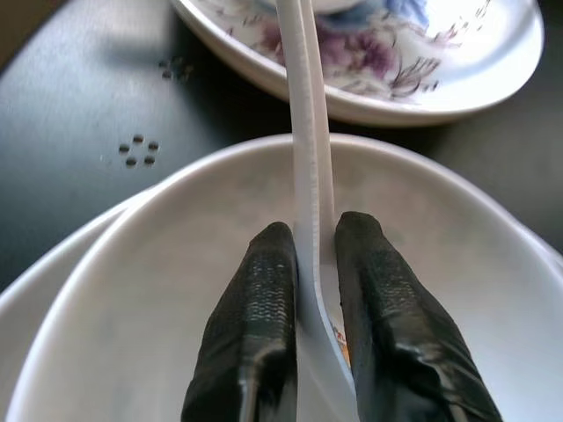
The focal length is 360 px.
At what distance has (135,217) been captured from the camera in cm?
11.6

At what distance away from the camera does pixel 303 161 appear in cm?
9.0

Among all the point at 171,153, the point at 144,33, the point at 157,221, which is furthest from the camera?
the point at 144,33

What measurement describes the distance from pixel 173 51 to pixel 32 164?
0.276 ft

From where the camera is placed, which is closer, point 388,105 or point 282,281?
point 282,281

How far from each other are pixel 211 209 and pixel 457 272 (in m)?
0.089

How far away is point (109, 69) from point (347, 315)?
6.14 inches

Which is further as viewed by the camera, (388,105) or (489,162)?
(489,162)

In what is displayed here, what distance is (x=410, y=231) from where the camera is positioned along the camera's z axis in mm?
129

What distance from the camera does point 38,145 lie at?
140mm

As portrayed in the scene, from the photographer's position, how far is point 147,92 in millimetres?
161

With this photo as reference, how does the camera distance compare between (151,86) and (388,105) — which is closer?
(388,105)

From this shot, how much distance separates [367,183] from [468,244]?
0.043m

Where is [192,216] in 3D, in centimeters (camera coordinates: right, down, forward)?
(-3.0, 0.3, 11.9)

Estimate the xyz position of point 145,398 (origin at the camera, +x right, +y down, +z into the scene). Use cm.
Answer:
(-3.7, 5.2, 9.5)

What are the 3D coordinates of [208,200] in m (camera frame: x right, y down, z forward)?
(-0.025, -0.003, 0.122)

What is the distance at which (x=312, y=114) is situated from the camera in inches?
3.48

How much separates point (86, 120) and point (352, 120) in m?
0.111

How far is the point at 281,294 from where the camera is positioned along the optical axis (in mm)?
65

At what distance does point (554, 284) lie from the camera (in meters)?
0.116

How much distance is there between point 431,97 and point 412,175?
8.0 cm

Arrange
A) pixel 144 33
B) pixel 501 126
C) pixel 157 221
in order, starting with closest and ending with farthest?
pixel 157 221 < pixel 144 33 < pixel 501 126

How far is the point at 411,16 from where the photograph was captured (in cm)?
21.9
